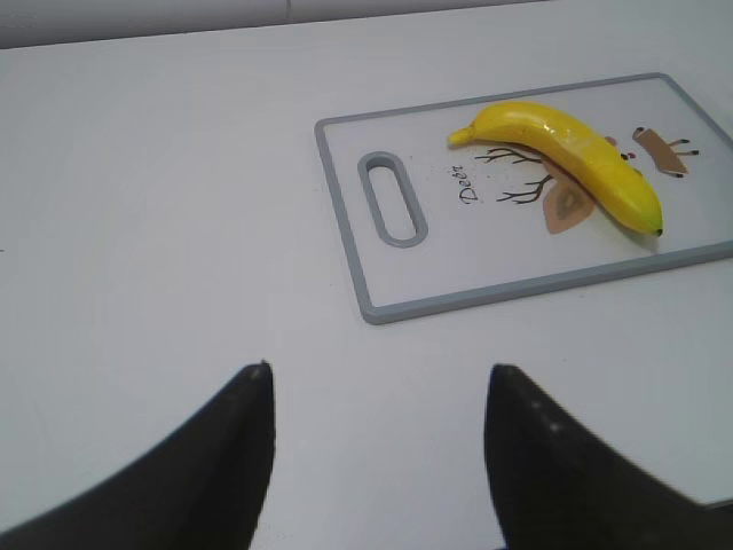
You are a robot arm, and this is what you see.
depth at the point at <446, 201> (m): 0.46
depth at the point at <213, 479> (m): 0.08
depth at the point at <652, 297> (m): 0.41
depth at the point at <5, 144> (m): 0.52
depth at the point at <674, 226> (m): 0.44
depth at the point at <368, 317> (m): 0.39
